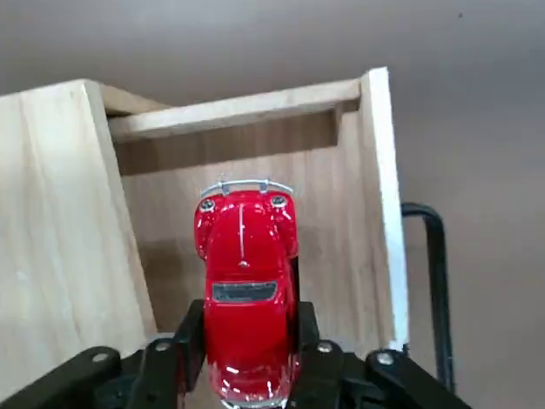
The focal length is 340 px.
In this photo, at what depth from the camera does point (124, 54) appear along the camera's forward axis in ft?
1.16

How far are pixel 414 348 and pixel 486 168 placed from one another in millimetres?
210

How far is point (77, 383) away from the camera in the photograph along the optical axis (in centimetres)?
9.0

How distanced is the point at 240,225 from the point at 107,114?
0.327 feet

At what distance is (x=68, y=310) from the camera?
0.17 meters

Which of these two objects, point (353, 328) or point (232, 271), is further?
point (353, 328)

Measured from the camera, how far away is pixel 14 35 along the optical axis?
1.178ft

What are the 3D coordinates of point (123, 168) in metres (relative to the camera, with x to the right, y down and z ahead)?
(-0.107, -0.026, 0.241)

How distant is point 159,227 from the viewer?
0.813 ft

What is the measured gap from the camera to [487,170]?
34.3 centimetres

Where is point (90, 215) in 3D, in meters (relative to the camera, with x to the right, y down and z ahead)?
(-0.087, 0.005, 0.160)

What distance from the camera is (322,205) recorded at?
0.24m

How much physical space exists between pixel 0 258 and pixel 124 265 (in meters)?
0.06

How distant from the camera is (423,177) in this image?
1.144ft

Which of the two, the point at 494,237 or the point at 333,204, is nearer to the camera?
the point at 333,204

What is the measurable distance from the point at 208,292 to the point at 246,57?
28.0 centimetres

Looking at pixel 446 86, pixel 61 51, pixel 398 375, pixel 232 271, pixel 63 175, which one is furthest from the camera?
pixel 61 51

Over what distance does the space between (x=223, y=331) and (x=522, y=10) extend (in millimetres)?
393

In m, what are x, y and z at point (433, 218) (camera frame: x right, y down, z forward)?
(0.096, 0.009, 0.201)

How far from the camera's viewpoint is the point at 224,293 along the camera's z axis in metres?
0.13

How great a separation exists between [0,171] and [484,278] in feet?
1.38

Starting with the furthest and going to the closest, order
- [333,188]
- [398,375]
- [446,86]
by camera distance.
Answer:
1. [446,86]
2. [333,188]
3. [398,375]

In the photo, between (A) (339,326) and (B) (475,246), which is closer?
(A) (339,326)
